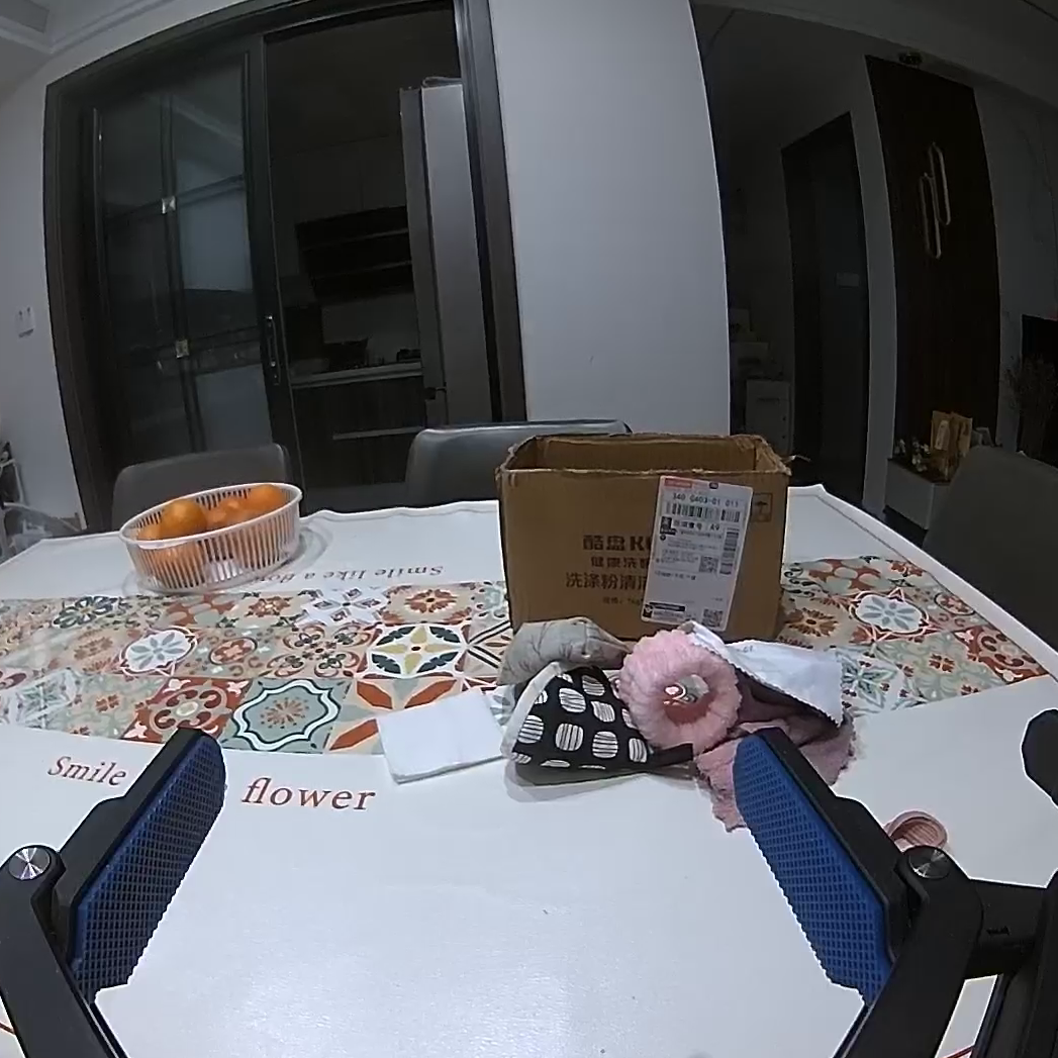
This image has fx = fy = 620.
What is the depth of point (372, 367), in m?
3.606
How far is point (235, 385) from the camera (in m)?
1.851
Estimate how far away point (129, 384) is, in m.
1.866
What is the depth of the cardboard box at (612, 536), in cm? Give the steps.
Actual span: about 23.0 cm
Edge pixels: (502, 536), (782, 536)
Apparent span = 782 - 502 = 280 px
Distance from the camera = focal length * actual span / apparent span = 620 * 23.0 / 280 = 50.9 cm
